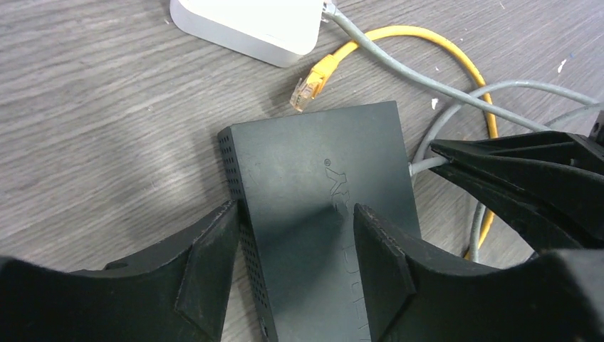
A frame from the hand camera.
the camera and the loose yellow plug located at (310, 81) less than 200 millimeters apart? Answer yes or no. yes
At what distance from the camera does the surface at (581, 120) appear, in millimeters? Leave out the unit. 379
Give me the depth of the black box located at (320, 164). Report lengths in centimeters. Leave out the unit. 15.0
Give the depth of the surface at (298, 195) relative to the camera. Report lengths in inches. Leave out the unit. 5.7
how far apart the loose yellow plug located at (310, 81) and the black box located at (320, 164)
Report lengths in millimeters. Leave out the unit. 46
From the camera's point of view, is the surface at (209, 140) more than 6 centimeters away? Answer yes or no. yes
